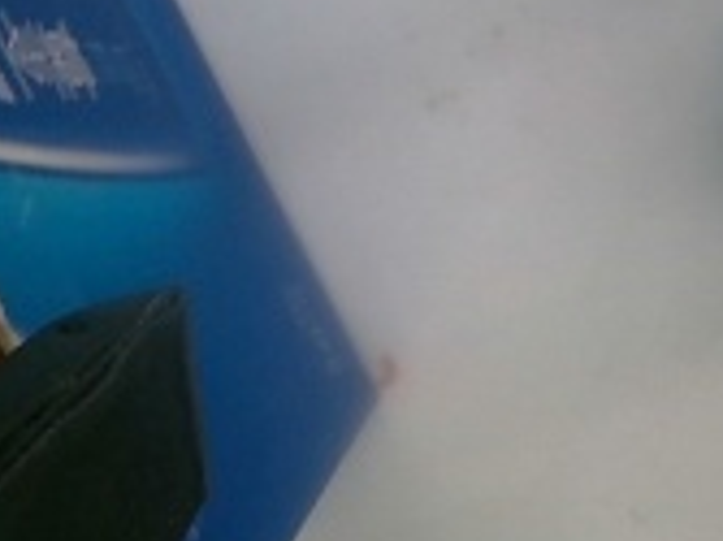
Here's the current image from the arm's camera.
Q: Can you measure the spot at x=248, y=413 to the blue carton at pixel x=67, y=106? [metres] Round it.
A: 0.08
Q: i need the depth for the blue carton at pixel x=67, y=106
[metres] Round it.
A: 0.22
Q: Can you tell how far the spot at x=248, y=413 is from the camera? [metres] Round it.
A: 0.24
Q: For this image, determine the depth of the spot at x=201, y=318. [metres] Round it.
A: 0.24
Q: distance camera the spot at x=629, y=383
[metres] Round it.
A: 0.32
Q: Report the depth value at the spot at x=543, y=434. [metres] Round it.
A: 0.33
